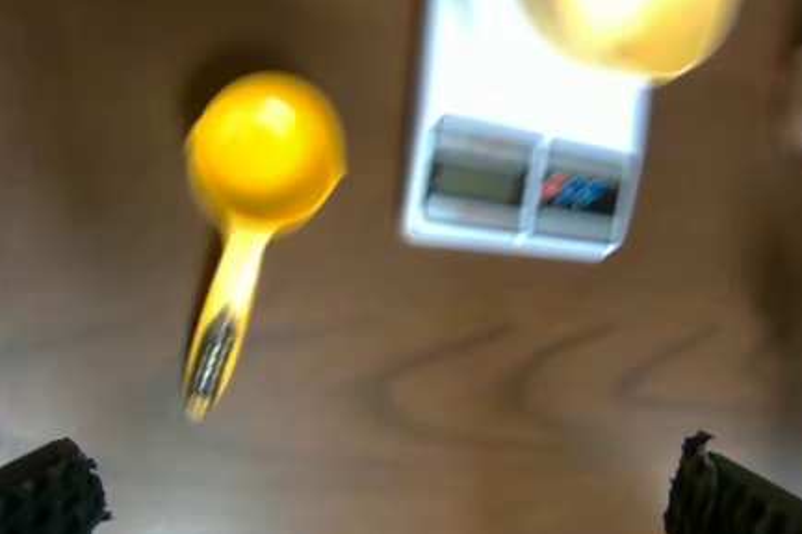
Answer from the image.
Relative to where the gripper currently aims, the yellow scoop at (262,149) lies 0.058 metres to the left and 0.001 metres up.
The forward offset of the yellow scoop at (262,149) from the gripper's fingertips along the tool axis is 0.203 metres.
From the hand's current position, the white scale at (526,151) is to the right.
